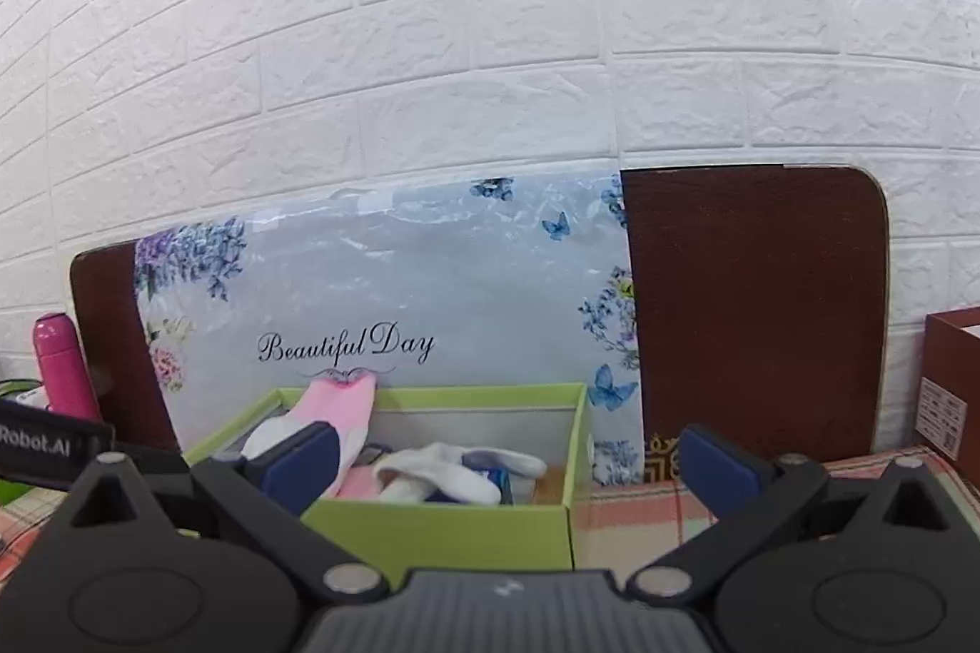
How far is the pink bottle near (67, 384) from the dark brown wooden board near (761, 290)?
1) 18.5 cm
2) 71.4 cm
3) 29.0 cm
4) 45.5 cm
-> 2
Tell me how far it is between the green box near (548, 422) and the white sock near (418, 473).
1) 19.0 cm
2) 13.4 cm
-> 2
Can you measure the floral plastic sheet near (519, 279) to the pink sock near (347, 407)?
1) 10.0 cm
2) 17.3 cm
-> 2
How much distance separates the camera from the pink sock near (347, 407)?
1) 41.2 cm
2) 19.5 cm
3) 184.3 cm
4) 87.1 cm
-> 1
